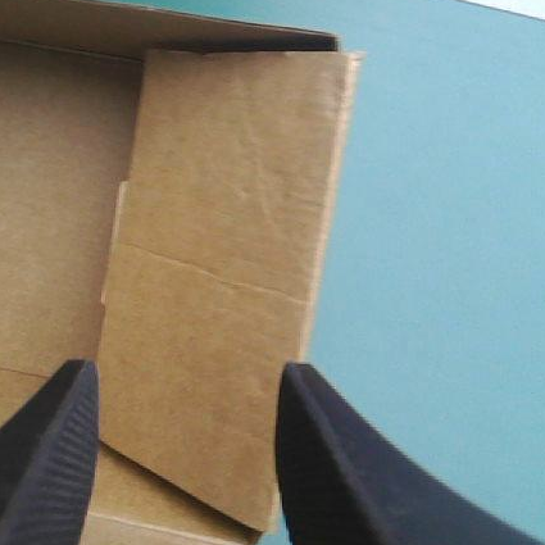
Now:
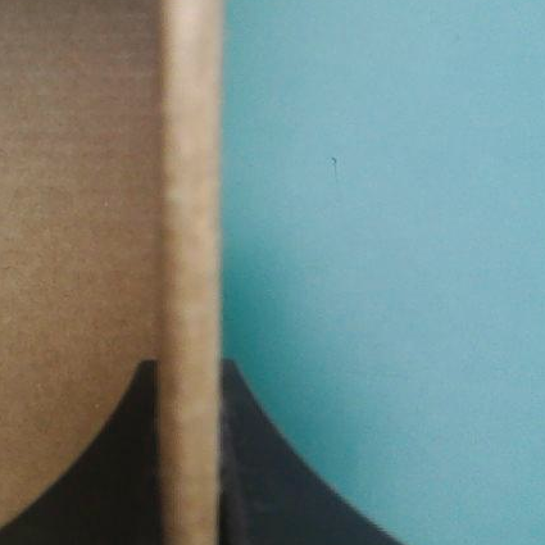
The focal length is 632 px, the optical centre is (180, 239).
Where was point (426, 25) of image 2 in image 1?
[384, 105]
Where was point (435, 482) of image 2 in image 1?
[384, 429]
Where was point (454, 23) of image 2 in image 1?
[404, 108]
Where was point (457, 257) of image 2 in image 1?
[404, 261]
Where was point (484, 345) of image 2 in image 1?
[423, 327]
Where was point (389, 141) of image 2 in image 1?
[355, 176]
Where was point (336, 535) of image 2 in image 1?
on the gripper
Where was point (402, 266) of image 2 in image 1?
[362, 263]
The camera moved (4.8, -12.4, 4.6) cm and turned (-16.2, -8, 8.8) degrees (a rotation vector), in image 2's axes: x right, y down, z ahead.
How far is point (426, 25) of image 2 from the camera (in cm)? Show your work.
In image 1: (384, 105)
Lens distortion: small
Corrected for the turn = (384, 105) rotated by (16.2, 8, -8.8) degrees = (476, -159)
Parallax in y = -159 - 25 = -184 px
Pixels from centre = -159 - 239 = -398 px
Depth = (focal length * move down - pixels from centre * move ahead) / parallax = (632 * (-12.4) - (-398) * 4.6) / (-184) = (-7836.8 - (-1830.8)) / (-184) = -6006 / (-184) = 32.6 cm
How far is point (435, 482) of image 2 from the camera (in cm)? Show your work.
In image 1: (384, 429)
Lens distortion: small
Corrected for the turn = (384, 429) rotated by (16.2, 8, -8.8) degrees = (491, 210)
Parallax in y = 210 - 482 = -272 px
Pixels from centre = 210 - 239 = -29 px
Depth = (focal length * move down - pixels from centre * move ahead) / parallax = (632 * (-12.4) - (-29) * 4.6) / (-272) = (-7836.8 - (-133.4)) / (-272) = -7703.4 / (-272) = 28.3 cm
